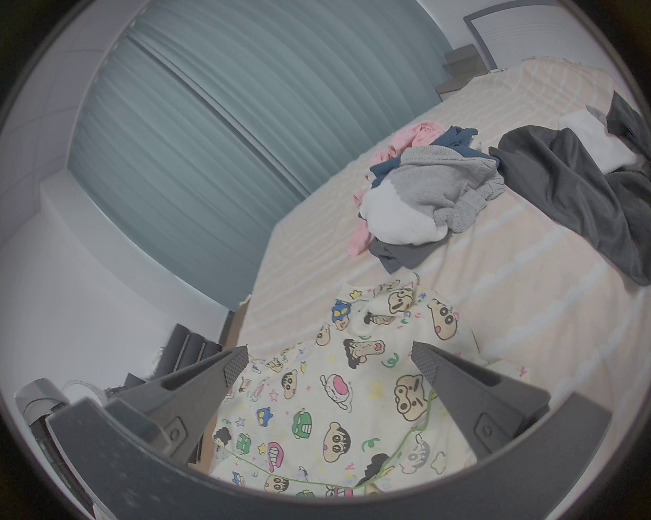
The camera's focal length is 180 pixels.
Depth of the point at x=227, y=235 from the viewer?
143.7 cm
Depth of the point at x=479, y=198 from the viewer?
22.7 cm
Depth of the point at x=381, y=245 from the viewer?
28.8 cm
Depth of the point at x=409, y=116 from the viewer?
97.5 cm
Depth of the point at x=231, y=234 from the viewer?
144.2 cm
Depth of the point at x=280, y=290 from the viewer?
54.6 cm
